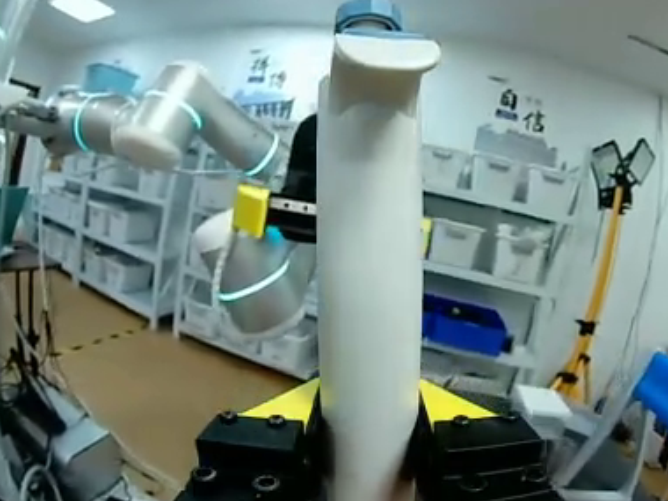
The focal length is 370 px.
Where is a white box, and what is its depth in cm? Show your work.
Pixel: (456, 241)
Edge pixels: (450, 265), (459, 224)
Apparent span = √((459 − 450)² + (265 − 224)²) = 42 px
True span ≈ 22.9 cm
Depth = focal length × true span ÷ apparent span = 370 × 22.9 ÷ 42 = 201.7 cm
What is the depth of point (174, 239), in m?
2.54
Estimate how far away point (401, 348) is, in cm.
7.5
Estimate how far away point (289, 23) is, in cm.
269.1
